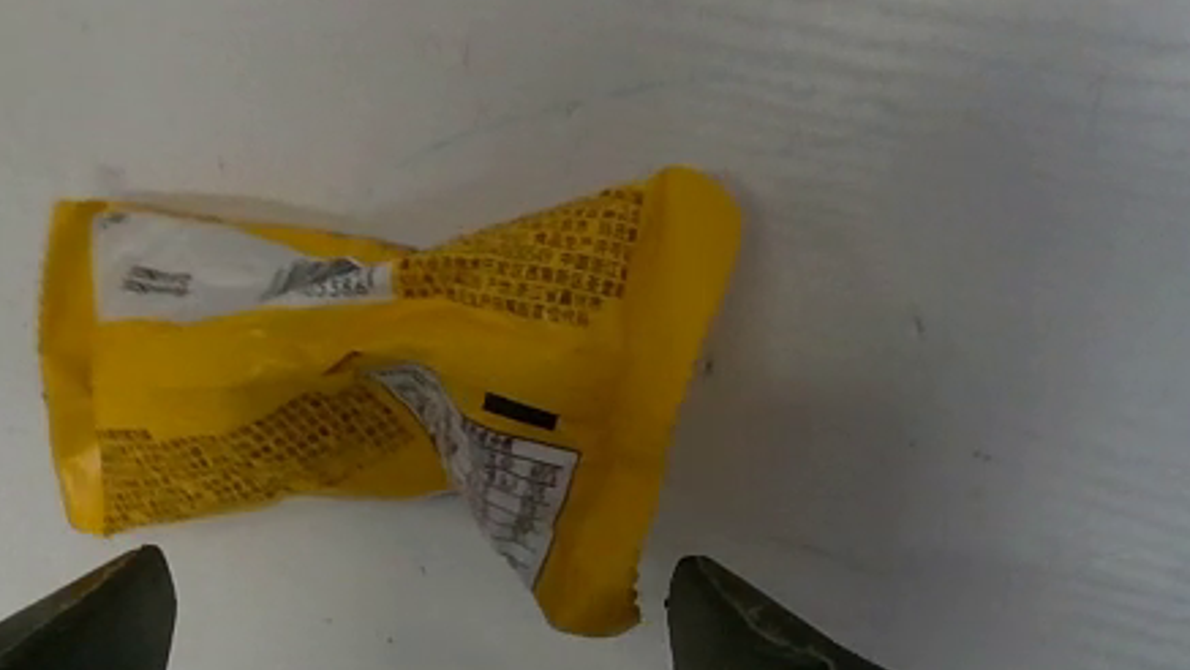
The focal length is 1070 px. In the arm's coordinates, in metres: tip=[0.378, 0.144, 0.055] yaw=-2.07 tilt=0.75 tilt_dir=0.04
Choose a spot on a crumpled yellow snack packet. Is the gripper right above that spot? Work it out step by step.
Crumpled yellow snack packet: pixel (385, 377)
Where the gripper would land: (523, 508)
Offset right in the picture ≈ -0.011 m
Offset up in the picture ≈ 0.026 m
Picture right, in the arm's axes = (cos(yaw), sin(yaw)) = (cos(-2.07), sin(-2.07)) = (-0.479, -0.878)
Picture up, in the arm's axes = (-sin(yaw), cos(yaw)) = (0.878, -0.479)
Move = offset right × picture right + offset up × picture up = -0.011 × (-0.479, -0.878) + 0.026 × (0.878, -0.479) = (0.028, -0.003) m
Goal = tip + move = (0.378, 0.144) + (0.028, -0.003) = (0.406, 0.141) m
Length of the move = √(0.028² + (-0.003)²) = 0.028 m
Lined up (within 0.02 m)? 0.028 ≥ 0.02, so no
